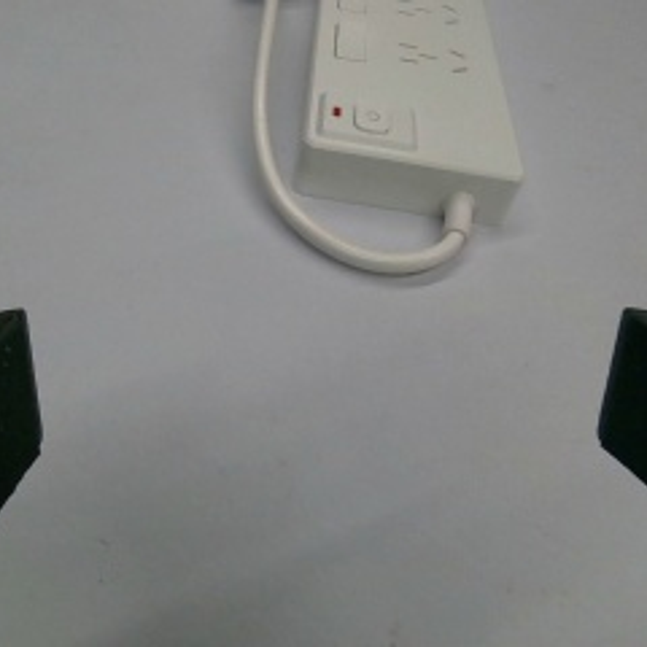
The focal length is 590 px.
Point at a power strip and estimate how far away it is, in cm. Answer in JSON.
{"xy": [408, 130], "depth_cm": 22.6}
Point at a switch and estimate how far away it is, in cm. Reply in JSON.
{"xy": [349, 31], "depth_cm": 26.7}
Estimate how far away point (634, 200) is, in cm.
26.1
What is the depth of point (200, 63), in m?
0.28
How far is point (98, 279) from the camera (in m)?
0.20
